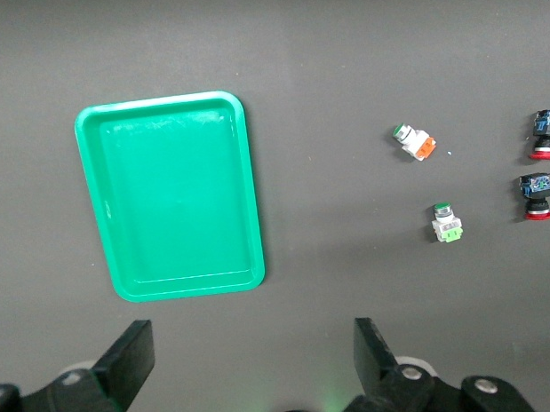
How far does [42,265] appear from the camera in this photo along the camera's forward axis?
24.07 inches

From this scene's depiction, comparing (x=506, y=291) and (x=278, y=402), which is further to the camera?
(x=278, y=402)

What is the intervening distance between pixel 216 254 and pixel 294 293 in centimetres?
16.0

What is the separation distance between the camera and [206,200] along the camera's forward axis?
58.5 cm

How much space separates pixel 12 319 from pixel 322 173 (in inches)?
24.81

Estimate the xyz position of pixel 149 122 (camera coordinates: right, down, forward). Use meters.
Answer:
(-0.202, -0.135, 0.556)

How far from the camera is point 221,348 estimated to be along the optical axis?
2.144ft

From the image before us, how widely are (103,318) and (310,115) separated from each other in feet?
1.721

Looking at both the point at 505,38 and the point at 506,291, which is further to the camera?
the point at 506,291

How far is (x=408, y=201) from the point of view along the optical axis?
1.942 ft

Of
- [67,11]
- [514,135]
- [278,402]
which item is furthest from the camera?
[278,402]

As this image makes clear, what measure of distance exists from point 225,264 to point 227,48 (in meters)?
0.356

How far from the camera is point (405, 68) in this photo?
0.544 m

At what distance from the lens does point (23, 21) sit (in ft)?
1.717

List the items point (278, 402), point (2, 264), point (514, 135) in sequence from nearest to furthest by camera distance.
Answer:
1. point (514, 135)
2. point (2, 264)
3. point (278, 402)

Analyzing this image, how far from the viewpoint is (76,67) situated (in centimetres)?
53.8

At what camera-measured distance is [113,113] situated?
53.8 centimetres

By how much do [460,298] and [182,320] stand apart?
52.2 cm

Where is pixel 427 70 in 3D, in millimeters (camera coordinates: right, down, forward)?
(242, -215, 545)

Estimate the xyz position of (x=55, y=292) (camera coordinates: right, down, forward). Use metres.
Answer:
(-0.401, 0.159, 0.624)

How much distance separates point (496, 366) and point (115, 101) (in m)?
0.854

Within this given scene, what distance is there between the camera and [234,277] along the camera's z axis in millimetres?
607

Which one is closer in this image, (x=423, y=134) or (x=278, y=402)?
(x=423, y=134)
